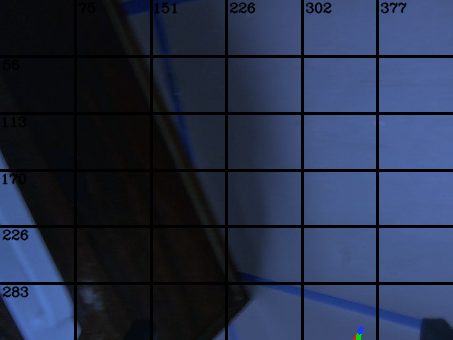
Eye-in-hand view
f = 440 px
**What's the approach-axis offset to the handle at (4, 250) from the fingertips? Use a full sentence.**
In the pointing direction, the distance still to close between the jaws and the handle at (4, 250) is 3.2 inches.

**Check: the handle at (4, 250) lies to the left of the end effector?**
yes

